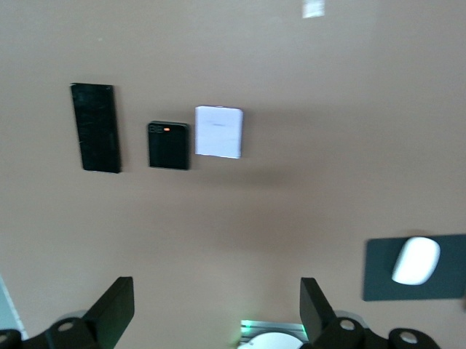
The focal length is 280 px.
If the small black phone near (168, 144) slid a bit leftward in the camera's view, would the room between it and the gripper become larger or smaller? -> larger
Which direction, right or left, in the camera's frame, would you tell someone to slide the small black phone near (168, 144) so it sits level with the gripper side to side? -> right
